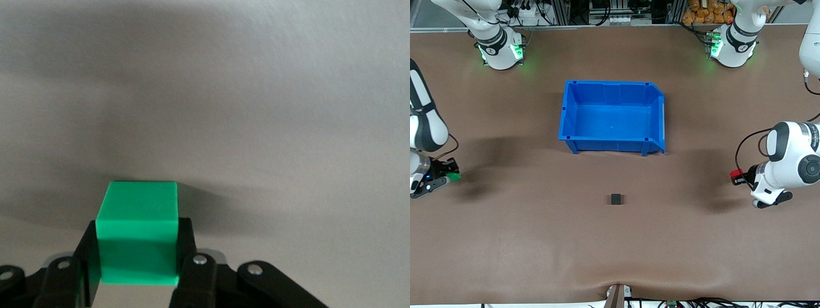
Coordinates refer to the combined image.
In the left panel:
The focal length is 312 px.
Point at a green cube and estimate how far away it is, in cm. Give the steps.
Pixel: (138, 237)
Edges: (136, 182), (136, 283)
Apparent size = 283 - 182 = 101 px
True size ~ 4.7 cm
Depth = focal length * true size / apparent size = 312 * 4.7 / 101 = 14.5 cm
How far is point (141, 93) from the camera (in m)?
0.15
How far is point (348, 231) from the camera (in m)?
0.17
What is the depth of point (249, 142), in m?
0.15
